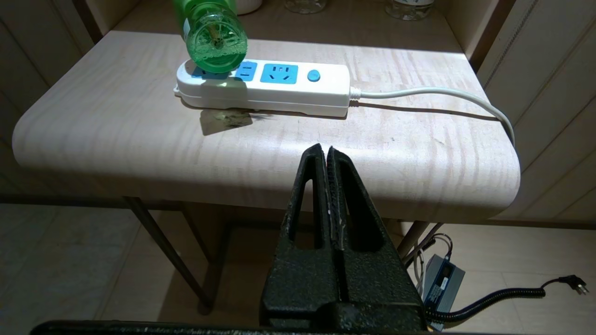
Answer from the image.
To push the power strip toward the black plug, should I put my hand on the left or right side of the power strip, as seen from the camera?
=> left
Which side should I shove the black plug from, right or left, so it slides out of the frame across the more distant side edge?
=> right
Would an on-camera flash light the power strip more strongly than the black plug?
=> yes
For an observer way out past the power strip and the black plug, facing the camera, which would be the background object, the power strip or the black plug?
=> the power strip
Compared with the power strip, does the black plug have more room between it and the photo's bottom edge?
=> no
